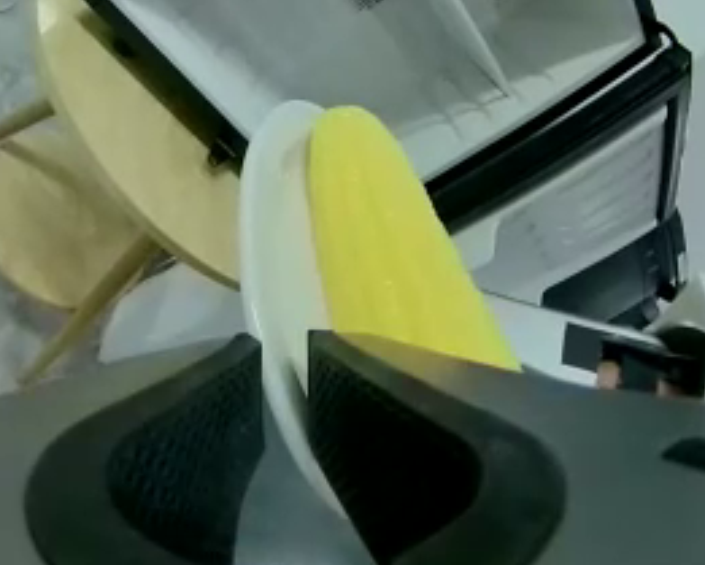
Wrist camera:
So which is further, the point at (522,220) or the point at (87,323)? Use a full sentence. Answer: Of the point at (522,220) and the point at (87,323), the one sitting further away is the point at (87,323).
which of the wooden stool located at (36,220) and the point at (101,87) does the camera see from farther away
Use a full sentence. Answer: Measured from the camera, the farther of the wooden stool located at (36,220) and the point at (101,87) is the wooden stool located at (36,220).
What is the Euclidean distance between the point at (522,220) and the point at (131,166)? Use a full sentence. Answer: The point at (522,220) and the point at (131,166) sit about 0.455 m from each other.
Length of the straight line joining the point at (87,323) and the wooden stool located at (36,220)? Use a full sentence. Answer: The actual distance between the point at (87,323) and the wooden stool located at (36,220) is close to 0.210 m.
Checking: how far is the point at (174,268) from my camera right now? Tell me briefly. Answer: The depth of the point at (174,268) is 0.982 m.
What is the depth value of the point at (131,166)? Use a full sentence. Answer: Looking through the camera, the point at (131,166) is about 0.302 m away.
From the camera's point of view, how much farther is the point at (49,350) than the point at (436,98)? Use a full sentence. Answer: The camera's distance to the point at (49,350) is greater than its distance to the point at (436,98) by 0.162 m.
